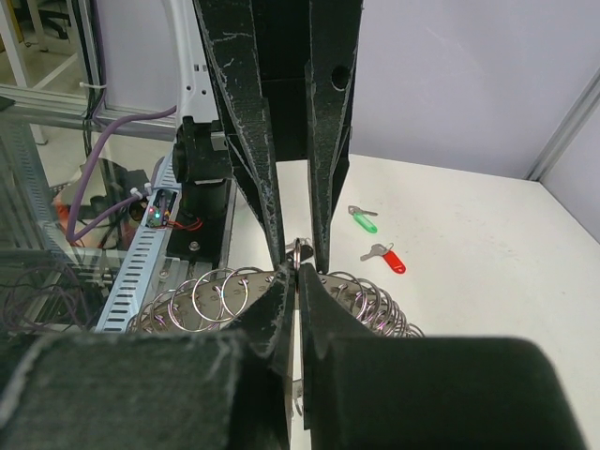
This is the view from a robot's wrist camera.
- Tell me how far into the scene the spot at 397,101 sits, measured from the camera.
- Approx. 774 millimeters
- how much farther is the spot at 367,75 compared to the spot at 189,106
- Approx. 298 millimeters
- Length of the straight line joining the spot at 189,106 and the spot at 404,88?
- Approx. 495 millimeters
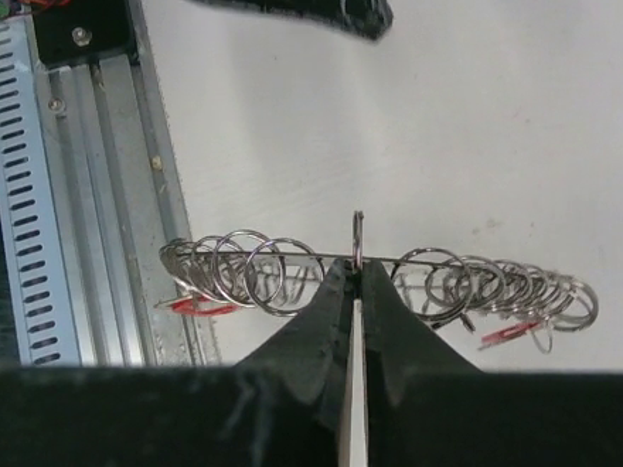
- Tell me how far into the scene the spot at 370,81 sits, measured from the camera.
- Approx. 401 millimeters
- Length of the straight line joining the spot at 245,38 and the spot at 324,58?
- Approx. 63 millimeters
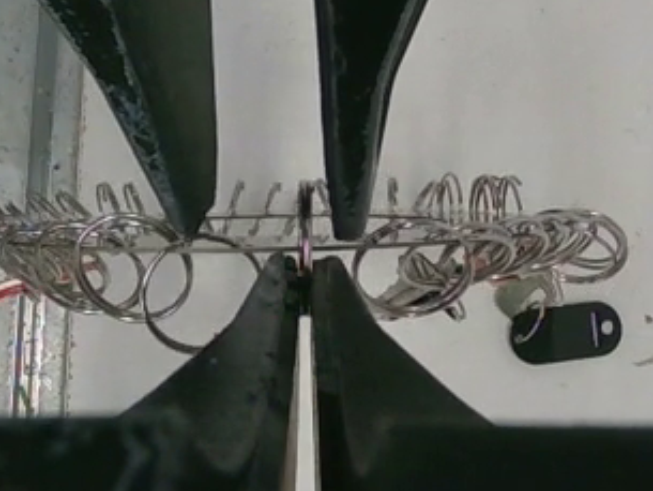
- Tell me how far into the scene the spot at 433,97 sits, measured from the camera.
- Approx. 341 millimeters
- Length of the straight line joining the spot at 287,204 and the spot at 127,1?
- Approx. 224 millimeters
